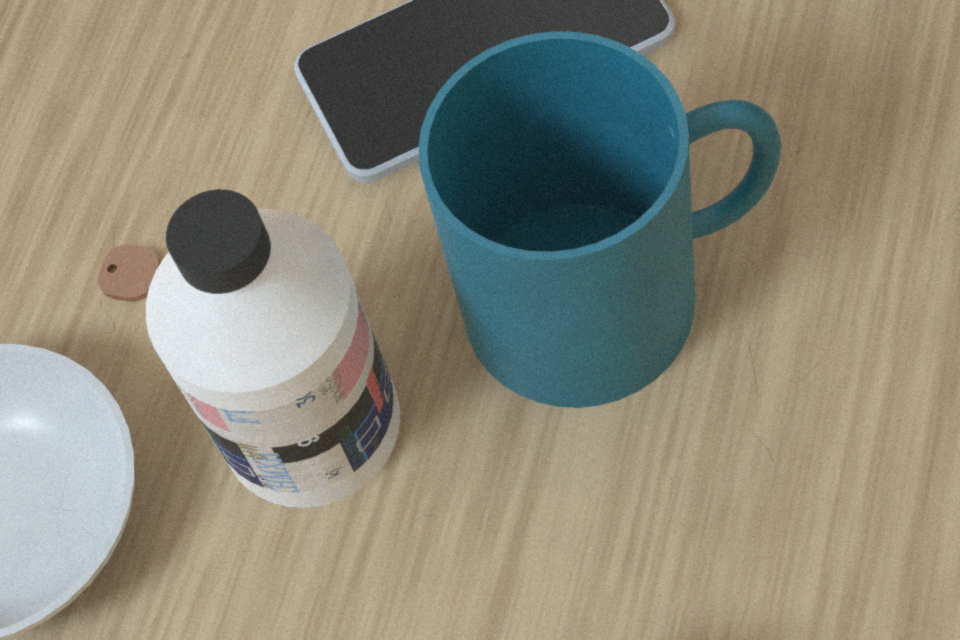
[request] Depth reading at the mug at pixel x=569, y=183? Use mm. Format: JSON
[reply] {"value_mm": 687}
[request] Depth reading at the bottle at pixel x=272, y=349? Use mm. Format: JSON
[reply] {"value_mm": 567}
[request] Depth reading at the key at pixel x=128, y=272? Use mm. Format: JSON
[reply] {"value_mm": 713}
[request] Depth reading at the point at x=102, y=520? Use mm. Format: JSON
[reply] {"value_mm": 657}
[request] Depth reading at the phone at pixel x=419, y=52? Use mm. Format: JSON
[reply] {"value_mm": 739}
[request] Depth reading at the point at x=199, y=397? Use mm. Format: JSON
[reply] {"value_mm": 587}
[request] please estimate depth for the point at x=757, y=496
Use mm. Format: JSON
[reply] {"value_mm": 640}
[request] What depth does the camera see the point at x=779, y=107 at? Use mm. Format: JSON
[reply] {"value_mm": 714}
